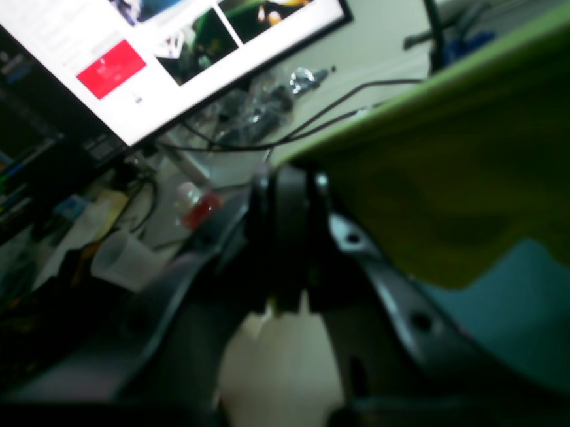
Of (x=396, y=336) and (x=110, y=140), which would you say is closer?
(x=396, y=336)

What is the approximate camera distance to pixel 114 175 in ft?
3.486

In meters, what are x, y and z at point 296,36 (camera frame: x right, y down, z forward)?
(0.016, -0.236, 0.474)

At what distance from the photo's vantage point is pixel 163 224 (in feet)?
2.572

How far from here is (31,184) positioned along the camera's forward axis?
632 millimetres

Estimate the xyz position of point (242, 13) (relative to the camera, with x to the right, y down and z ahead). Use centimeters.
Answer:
(-5.4, -25.8, 45.6)

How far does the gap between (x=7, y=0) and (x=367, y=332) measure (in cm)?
60.7

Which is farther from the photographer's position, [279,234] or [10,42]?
[10,42]

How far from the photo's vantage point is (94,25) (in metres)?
0.471

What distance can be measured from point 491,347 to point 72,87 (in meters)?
0.628

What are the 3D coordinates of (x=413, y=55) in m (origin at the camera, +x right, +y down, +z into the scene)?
(0.233, -0.286, 0.639)

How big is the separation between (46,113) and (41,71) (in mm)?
68

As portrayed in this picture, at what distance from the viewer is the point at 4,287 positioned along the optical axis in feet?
3.424

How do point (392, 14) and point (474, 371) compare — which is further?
point (392, 14)

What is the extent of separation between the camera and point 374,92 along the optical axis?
2.115ft

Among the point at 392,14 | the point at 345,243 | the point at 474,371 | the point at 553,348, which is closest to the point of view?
the point at 474,371

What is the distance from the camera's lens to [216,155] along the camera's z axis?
81.8 cm

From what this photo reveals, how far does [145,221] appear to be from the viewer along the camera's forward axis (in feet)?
2.757

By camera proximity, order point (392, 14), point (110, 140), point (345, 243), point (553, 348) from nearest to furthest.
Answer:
point (345, 243) < point (553, 348) < point (110, 140) < point (392, 14)

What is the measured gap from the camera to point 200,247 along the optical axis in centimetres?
8.3

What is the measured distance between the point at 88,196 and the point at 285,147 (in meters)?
0.679

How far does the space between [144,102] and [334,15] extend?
1.005 feet

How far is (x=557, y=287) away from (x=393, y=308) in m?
0.349
